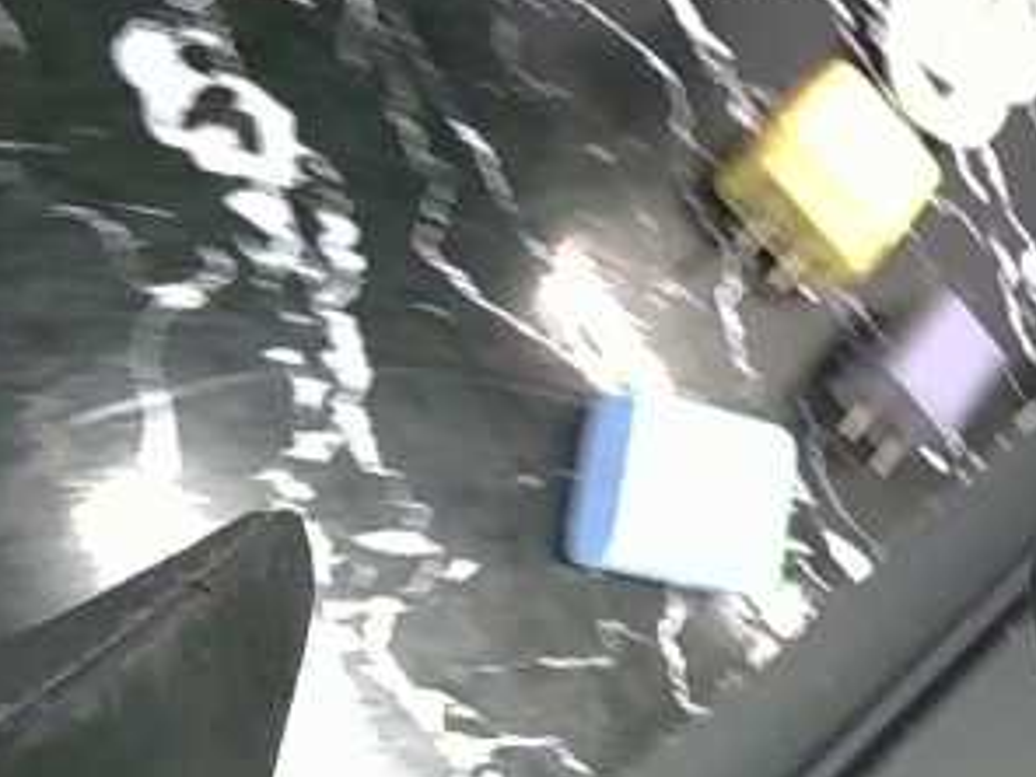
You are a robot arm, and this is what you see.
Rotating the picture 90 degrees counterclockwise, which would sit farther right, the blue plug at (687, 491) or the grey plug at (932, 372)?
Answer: the blue plug
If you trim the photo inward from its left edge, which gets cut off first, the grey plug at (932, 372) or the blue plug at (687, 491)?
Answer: the blue plug
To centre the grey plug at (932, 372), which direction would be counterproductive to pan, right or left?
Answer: left
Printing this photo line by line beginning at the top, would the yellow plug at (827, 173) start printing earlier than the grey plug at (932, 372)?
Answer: yes
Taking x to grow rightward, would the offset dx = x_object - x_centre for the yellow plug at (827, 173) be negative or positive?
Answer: positive
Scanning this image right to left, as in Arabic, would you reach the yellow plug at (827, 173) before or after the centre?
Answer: before
